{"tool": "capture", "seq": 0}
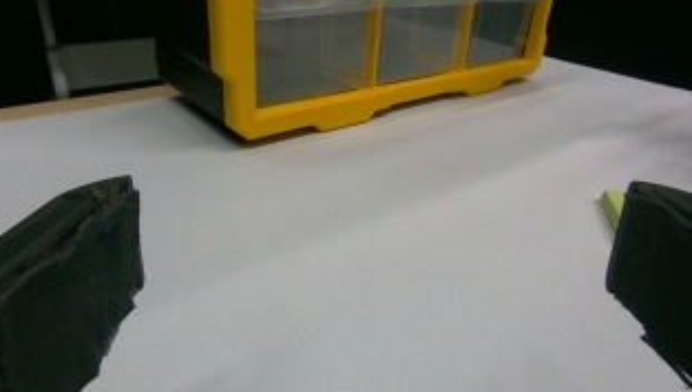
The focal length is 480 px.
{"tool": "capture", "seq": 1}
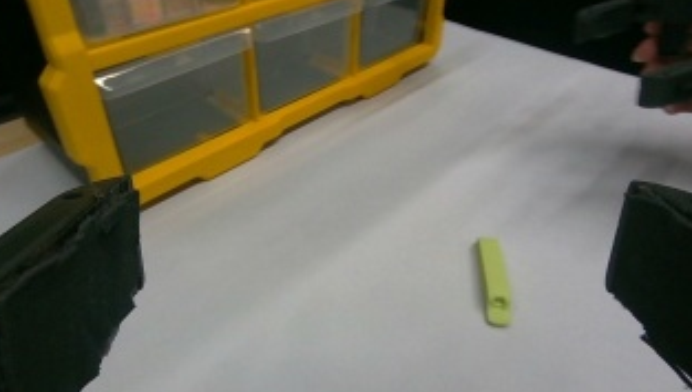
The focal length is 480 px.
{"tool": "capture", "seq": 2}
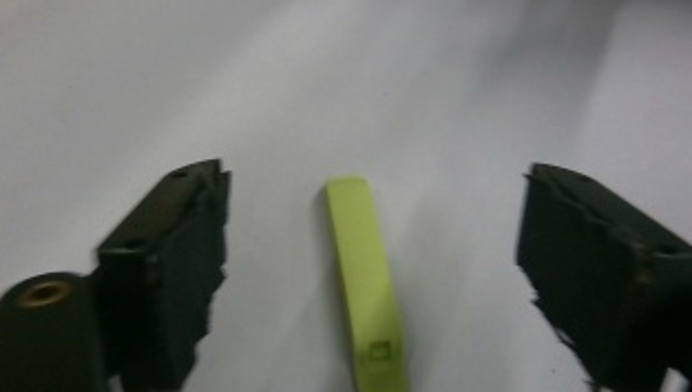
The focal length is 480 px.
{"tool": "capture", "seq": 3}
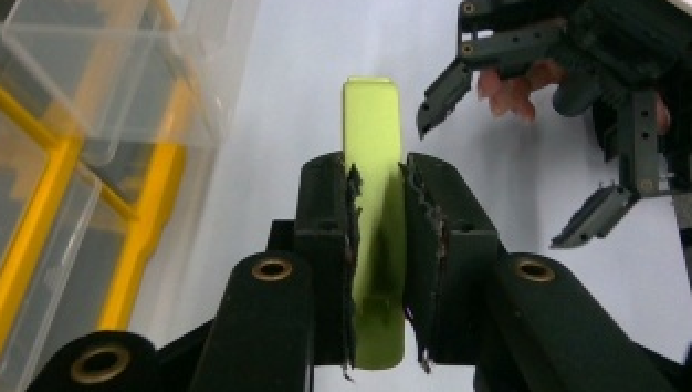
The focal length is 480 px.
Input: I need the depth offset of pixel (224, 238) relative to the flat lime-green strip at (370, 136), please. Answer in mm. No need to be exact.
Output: ~243 millimetres
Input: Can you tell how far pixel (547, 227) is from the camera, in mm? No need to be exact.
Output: ~334 millimetres
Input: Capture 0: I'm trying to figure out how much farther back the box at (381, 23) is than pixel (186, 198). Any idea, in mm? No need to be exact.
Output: ~107 millimetres
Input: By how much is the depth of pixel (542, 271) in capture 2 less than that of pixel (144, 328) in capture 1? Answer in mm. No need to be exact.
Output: 173 millimetres
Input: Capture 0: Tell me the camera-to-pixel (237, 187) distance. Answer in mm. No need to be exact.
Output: ~300 millimetres
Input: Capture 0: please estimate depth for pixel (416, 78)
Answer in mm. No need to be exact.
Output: ~452 millimetres
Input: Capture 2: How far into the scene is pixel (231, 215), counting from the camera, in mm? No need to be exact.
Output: ~150 millimetres
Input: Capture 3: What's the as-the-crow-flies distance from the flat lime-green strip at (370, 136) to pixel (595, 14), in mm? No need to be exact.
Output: ~185 millimetres
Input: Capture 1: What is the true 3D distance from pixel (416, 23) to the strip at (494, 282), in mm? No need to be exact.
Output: ~326 millimetres
